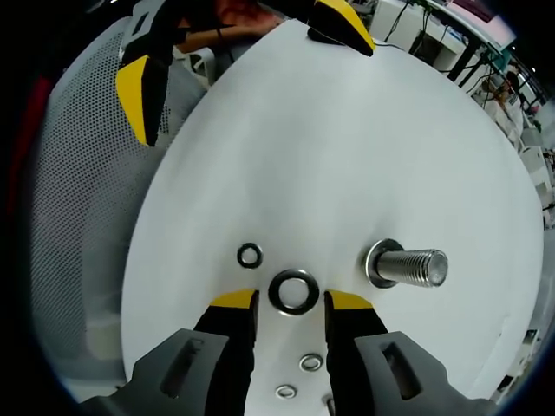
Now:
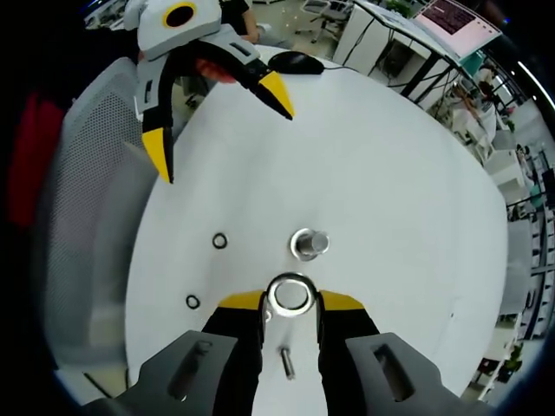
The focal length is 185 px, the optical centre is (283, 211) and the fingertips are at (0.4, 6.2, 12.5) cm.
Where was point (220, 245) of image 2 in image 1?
[250, 263]
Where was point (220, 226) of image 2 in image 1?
[250, 234]
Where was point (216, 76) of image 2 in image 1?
[243, 21]
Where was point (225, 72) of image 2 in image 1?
[258, 9]
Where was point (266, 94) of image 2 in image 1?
[328, 15]
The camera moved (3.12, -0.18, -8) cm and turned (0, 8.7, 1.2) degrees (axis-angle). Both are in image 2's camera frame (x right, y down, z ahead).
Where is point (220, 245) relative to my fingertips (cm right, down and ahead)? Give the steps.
Same point in image 1: (250, 263)
Lens distortion: small
With the camera's turn undone = (250, 263) rotated by (0, -8.7, -1.2) degrees = (221, 266)
Disparity in y = 266 − 245 = 21 px
Pixels from centre = 266 − 211 = 55 px
Depth = (focal length × move down − pixels from centre × move ahead) / disparity = (185 × (-0.18) − 55 × (-8)) / 21 = (-33.3 − (-440)) / 21 = 406.7 / 21 = 19.4 cm
Right of the camera ≈ -7.0 cm
Down from the camera ≈ 3.8 cm
Offset = (right, down, depth) − fingertips = (-7.0, 3.8, 19.4) − (0.4, 6.2, 12.5) = (-7.4, -2.4, 6.9) cm
Between the fingers? no
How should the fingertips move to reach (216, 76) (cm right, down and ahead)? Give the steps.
Same point in image 1: (243, 21)
Lens distortion: too large to triangulate
Depth by eye ≈ 14.9 cm
Right of the camera ≈ -7.3 cm
Down from the camera ≈ -14.5 cm
Offset = (right, down, depth) − fingertips = (-7.3, -14.5, 14.9) − (0.4, 6.2, 12.5) = (-7.7, -20.7, 2.4) cm
Between the fingers? no
